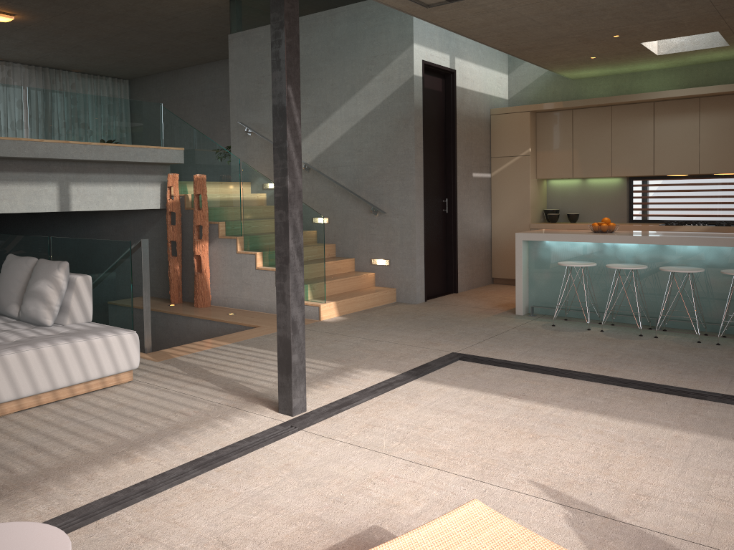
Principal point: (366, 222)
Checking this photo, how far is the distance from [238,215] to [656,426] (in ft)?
17.3

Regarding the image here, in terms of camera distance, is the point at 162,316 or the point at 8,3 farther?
the point at 8,3

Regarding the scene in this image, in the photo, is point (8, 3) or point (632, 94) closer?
point (632, 94)

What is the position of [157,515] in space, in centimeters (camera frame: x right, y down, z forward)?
(-89, 125, 269)

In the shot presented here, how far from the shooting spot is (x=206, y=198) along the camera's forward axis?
7688 mm

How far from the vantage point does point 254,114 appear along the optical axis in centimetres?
927

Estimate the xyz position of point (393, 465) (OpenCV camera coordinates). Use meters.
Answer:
(0.13, 1.21, 3.15)

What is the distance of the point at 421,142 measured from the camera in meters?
7.74

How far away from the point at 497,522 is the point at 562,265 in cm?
449

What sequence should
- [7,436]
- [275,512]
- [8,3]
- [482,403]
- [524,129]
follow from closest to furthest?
[275,512], [7,436], [482,403], [524,129], [8,3]

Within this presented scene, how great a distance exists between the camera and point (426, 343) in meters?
5.66

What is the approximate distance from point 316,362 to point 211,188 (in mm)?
3551

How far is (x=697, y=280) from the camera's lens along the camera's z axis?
5.99 metres

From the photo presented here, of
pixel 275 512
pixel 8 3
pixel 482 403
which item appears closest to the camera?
pixel 275 512

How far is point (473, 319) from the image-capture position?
6.73 meters

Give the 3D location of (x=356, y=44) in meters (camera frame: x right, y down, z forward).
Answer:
(-0.13, -2.28, 8.10)

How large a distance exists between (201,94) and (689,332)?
1124cm

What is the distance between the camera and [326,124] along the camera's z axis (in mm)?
8454

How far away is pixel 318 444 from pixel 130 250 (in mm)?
2711

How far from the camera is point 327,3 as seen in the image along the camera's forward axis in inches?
330

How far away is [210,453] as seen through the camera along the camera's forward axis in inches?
129

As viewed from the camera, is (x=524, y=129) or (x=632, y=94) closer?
(x=632, y=94)

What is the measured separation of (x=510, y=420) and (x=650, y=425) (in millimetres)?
790
